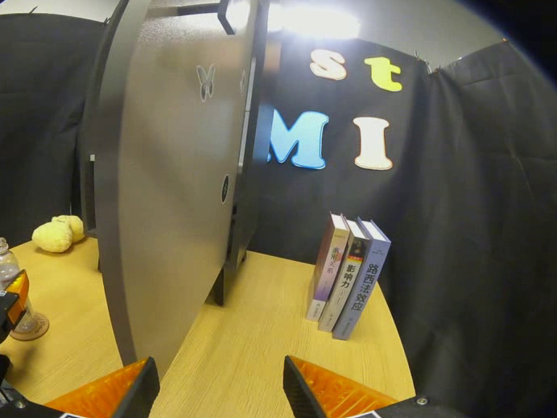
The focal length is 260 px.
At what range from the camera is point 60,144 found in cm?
83.2

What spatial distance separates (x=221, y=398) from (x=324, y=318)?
0.297 meters

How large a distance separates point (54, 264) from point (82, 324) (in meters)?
0.278

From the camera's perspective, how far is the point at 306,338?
46.9 centimetres

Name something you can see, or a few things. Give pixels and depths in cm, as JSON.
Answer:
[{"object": "grey cabinet door", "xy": [171, 192], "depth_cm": 18.1}]

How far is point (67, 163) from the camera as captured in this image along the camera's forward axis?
88.5cm

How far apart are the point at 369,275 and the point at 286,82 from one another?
3.189ft

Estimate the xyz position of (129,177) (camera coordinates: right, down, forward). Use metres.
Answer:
(-0.076, -0.021, 0.119)

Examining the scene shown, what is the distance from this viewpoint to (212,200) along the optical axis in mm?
314

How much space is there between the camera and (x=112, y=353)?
290mm

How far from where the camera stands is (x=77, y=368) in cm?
22.7

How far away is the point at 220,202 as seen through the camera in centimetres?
36.1

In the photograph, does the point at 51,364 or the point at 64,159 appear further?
the point at 64,159

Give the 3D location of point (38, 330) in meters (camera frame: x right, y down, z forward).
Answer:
(-0.413, 0.230, 0.253)

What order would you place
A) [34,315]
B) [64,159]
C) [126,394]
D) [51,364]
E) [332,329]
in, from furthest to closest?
[64,159] > [332,329] > [34,315] > [51,364] > [126,394]

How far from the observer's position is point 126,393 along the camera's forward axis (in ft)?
0.230

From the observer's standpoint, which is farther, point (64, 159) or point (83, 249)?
point (64, 159)

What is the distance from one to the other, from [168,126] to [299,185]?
2.831 ft
